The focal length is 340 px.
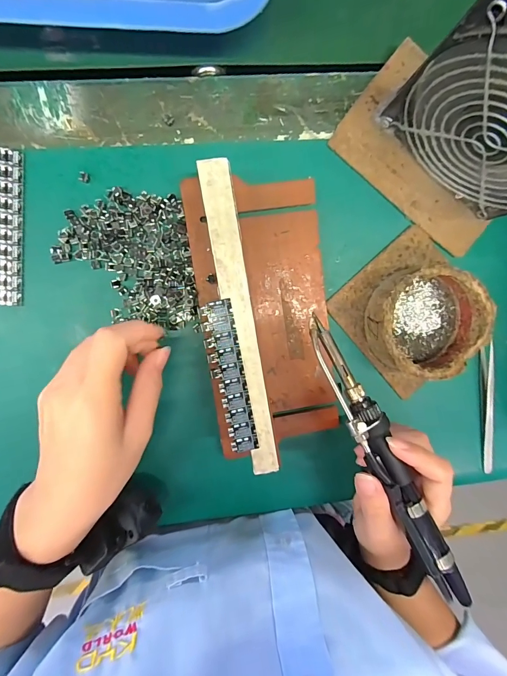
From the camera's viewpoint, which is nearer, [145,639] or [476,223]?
[145,639]

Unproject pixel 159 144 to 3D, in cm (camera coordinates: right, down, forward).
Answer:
(-7.0, -14.5, 25.8)

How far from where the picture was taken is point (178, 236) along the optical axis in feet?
0.852

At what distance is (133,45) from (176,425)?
0.293m

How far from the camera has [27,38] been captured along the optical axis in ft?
0.804

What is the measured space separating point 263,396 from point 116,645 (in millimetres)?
167

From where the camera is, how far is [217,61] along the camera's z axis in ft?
0.881

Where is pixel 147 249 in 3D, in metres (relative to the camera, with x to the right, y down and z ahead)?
(-0.079, -0.067, 0.258)

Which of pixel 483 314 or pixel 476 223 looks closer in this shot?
pixel 483 314

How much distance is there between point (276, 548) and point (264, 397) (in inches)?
4.40

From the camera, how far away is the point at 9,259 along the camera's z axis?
252 mm

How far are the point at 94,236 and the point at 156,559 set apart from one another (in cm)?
23.8

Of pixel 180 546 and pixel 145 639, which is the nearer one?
pixel 145 639

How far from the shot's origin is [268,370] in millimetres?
277

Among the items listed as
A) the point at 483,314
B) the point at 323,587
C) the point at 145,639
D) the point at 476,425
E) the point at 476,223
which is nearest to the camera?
the point at 145,639

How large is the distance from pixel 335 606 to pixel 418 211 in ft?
0.955

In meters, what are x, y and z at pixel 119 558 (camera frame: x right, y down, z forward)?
(-0.102, 0.168, 0.262)

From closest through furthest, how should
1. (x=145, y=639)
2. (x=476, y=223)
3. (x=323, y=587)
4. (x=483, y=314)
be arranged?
(x=145, y=639) → (x=323, y=587) → (x=483, y=314) → (x=476, y=223)

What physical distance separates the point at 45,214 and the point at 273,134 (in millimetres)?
180

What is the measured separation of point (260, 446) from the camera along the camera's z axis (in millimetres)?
250

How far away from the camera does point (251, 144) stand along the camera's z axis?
0.263 metres

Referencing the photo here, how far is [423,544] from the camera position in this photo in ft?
0.739

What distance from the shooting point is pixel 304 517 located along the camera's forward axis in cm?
29.9
